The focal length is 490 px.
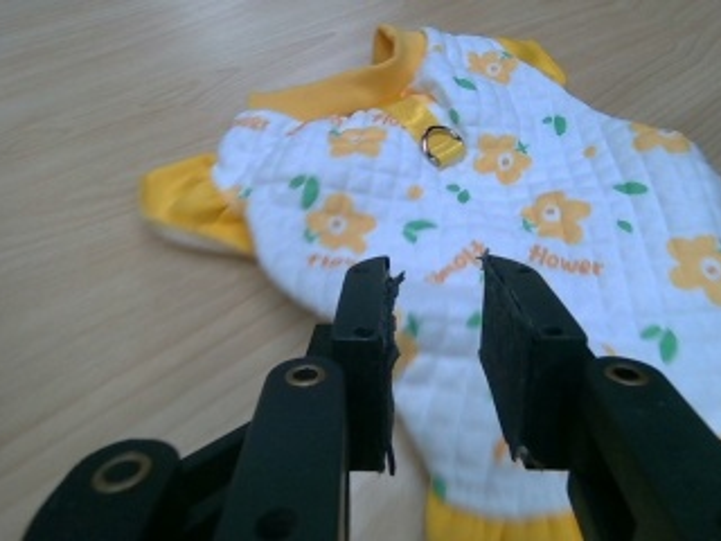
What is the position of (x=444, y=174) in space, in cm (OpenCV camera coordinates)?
(4.0, -4.5, 22.6)

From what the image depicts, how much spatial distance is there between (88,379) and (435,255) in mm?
137

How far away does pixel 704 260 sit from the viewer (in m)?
0.186

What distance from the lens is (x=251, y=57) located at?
0.306 metres

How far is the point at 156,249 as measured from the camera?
0.215 meters

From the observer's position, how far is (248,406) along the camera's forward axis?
0.173m

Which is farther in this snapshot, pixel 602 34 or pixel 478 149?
pixel 602 34

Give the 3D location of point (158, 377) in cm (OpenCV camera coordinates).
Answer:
(-7.3, 3.9, 18.0)

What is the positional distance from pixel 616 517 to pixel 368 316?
0.045 meters

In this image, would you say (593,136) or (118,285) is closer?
(118,285)

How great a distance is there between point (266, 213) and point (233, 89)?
12.5 centimetres

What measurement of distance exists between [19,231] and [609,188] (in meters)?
0.264

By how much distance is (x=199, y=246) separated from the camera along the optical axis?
8.49 inches

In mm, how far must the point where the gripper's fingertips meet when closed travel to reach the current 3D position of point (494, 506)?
73

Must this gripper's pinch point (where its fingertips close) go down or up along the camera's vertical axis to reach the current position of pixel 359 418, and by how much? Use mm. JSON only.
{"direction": "down", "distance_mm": 17}

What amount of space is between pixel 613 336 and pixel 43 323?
0.216 meters

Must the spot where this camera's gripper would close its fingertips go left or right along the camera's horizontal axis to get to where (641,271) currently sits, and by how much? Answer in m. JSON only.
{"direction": "right", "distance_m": 0.095}

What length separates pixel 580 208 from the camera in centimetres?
20.9

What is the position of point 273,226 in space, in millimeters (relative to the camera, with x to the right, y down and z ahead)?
(-34, -17, 196)

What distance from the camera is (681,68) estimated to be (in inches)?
11.92

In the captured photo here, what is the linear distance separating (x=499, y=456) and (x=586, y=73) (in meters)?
0.257

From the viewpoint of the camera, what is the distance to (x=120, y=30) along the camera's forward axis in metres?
0.325

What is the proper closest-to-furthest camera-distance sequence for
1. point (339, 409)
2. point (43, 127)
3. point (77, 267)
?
1. point (339, 409)
2. point (77, 267)
3. point (43, 127)

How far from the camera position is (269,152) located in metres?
0.225

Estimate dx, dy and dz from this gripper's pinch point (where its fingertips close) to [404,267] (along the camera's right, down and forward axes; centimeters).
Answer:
(0.1, -0.8, 8.1)

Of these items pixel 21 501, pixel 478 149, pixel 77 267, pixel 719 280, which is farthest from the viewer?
pixel 478 149
